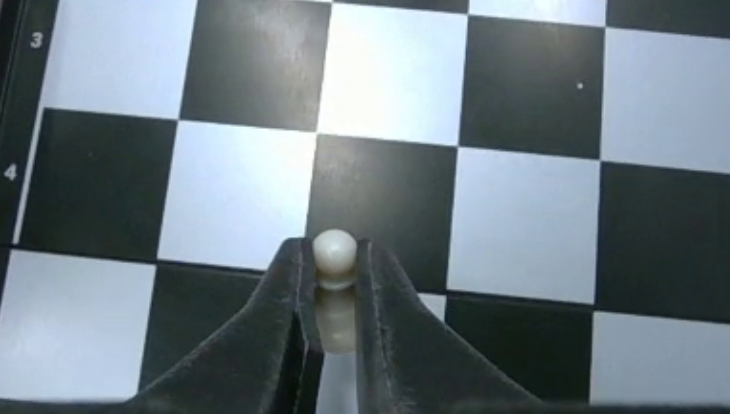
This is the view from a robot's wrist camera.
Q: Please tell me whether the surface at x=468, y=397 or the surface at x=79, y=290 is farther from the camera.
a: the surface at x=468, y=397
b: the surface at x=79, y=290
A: b
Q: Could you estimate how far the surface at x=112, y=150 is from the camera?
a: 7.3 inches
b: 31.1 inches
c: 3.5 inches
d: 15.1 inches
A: a
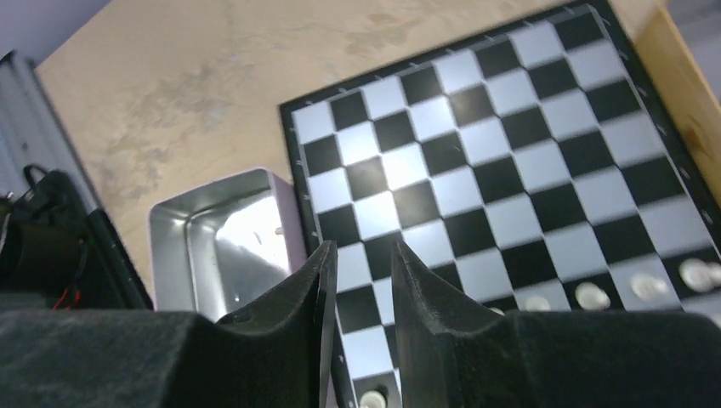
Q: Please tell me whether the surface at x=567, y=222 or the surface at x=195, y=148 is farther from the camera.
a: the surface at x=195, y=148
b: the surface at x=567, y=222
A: a
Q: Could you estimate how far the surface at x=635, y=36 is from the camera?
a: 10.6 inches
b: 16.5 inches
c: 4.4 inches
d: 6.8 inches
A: a
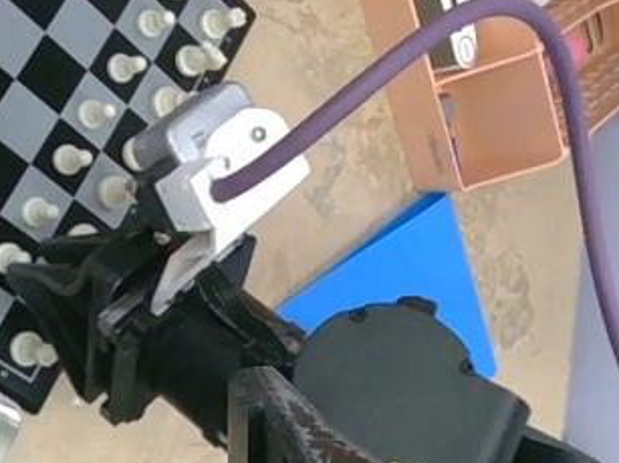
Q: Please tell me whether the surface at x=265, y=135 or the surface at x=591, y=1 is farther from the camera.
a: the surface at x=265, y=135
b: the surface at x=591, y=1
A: b
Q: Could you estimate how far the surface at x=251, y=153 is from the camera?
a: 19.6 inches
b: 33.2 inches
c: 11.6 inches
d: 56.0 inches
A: c
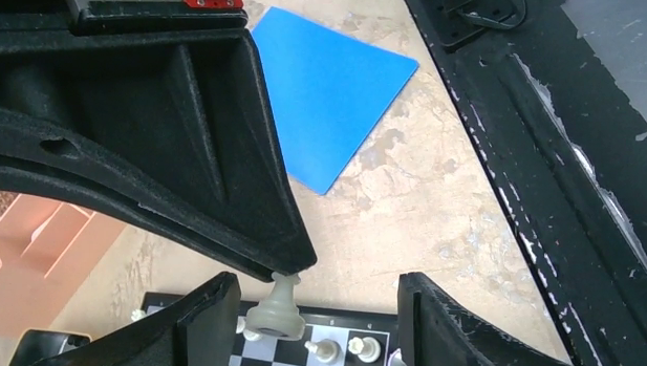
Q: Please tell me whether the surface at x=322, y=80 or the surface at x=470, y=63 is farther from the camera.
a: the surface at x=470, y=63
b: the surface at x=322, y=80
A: b
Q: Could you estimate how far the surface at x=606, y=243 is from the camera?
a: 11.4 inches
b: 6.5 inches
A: a
